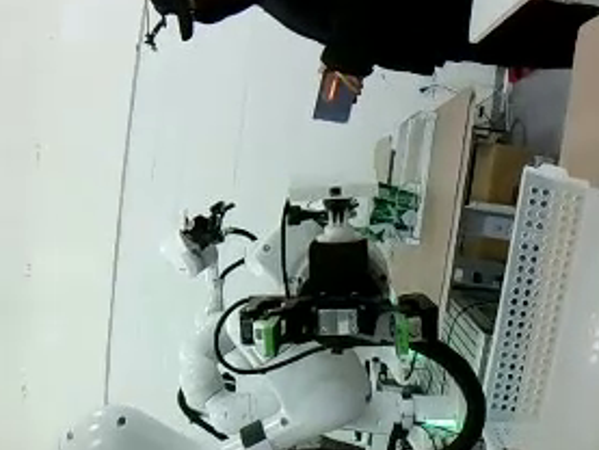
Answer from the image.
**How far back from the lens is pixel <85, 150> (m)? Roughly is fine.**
4.34 m or so.

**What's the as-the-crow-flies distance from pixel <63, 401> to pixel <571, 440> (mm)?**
Estimated: 4279 mm.

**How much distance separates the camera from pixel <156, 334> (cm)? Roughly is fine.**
Estimated at 448 cm.

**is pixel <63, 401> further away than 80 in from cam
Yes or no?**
Yes

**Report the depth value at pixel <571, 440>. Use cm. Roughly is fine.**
About 62 cm from the camera.

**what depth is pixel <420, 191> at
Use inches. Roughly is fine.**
Its depth is about 86 in.

